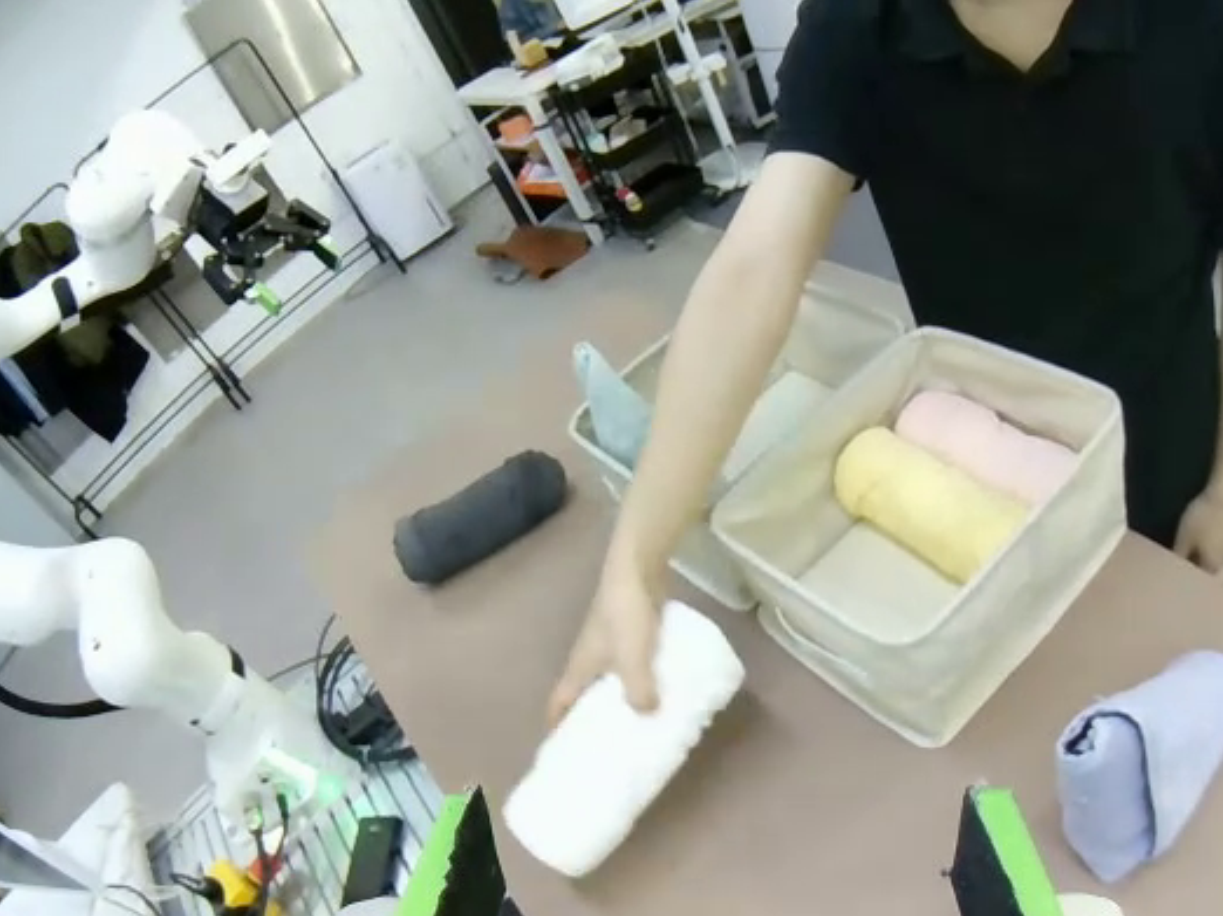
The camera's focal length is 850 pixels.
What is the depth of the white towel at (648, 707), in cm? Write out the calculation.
Real size ~ 22.1 cm
Endpoints: (535, 853), (714, 624)
Size in the image = sqrt((714 - 535)**2 + (853 - 624)**2) = 291 px
Depth = focal length * real size / size in the image = 850 * 22.1 / 291 = 64.6 cm
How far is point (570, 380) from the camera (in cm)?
110.6
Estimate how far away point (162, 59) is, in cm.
283.9
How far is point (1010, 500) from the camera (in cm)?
66.1
